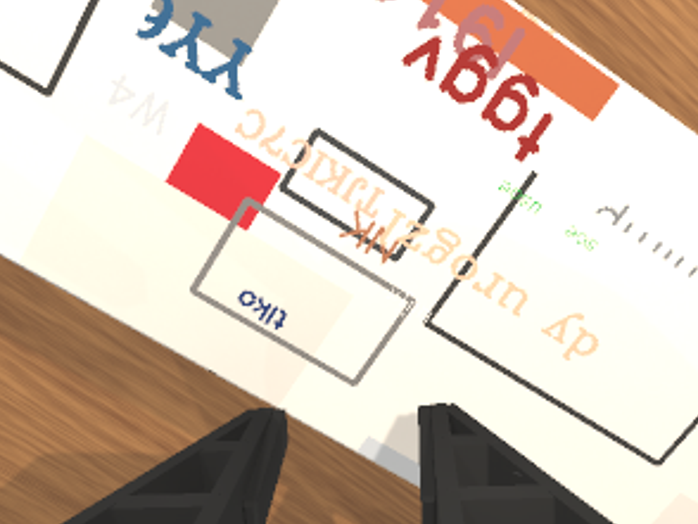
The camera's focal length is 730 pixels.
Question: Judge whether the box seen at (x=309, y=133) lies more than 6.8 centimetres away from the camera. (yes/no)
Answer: Yes

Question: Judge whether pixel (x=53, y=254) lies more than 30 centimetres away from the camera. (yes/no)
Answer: No

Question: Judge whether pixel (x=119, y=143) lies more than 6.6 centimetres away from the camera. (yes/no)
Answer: Yes

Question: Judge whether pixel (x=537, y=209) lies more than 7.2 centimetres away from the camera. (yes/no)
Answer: Yes

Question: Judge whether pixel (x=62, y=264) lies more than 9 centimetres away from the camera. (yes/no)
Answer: Yes

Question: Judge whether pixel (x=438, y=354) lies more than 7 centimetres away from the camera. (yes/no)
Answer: Yes

